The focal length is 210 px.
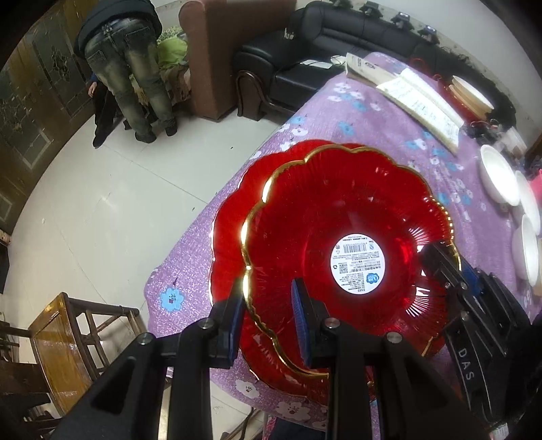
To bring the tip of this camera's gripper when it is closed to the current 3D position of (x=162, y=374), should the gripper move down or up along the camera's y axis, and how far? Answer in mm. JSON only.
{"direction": "down", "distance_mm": 19}

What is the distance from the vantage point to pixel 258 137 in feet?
3.788

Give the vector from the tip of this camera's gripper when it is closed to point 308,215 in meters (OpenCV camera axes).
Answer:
(0.028, -0.044, 0.009)

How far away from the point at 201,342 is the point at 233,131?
1303mm

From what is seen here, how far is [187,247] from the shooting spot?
0.462 feet

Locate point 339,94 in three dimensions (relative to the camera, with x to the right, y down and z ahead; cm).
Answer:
(10.8, -20.2, 25.4)

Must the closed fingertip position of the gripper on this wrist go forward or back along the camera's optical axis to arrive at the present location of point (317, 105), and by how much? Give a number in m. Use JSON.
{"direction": "forward", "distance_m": 0.111}

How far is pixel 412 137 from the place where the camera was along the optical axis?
0.773ft

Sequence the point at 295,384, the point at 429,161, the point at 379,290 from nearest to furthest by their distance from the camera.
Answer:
the point at 295,384 → the point at 379,290 → the point at 429,161

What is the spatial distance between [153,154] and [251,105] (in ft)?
2.266

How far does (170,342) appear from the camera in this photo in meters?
0.068

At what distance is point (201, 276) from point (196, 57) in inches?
46.87

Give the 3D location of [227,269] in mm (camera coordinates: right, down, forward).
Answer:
(-25, 25, 122)

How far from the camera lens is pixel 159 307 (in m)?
0.122

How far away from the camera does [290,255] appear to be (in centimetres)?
13.2

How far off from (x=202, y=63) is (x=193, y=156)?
1.815ft

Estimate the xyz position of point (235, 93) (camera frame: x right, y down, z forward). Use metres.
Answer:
(-0.204, -0.855, 1.107)

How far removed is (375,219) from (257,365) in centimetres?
12.9

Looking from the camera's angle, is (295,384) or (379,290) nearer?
(295,384)

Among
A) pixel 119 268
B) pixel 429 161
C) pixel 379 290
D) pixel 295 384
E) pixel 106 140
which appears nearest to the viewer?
pixel 295 384

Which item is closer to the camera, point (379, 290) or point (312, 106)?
point (379, 290)

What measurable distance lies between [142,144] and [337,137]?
4.761 feet

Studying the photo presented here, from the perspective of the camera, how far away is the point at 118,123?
4.349ft

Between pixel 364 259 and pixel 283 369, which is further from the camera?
pixel 364 259

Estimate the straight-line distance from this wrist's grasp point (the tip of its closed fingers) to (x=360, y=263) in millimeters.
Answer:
66

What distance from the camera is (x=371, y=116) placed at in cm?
24.3

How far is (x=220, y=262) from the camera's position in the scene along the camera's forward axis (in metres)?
0.123
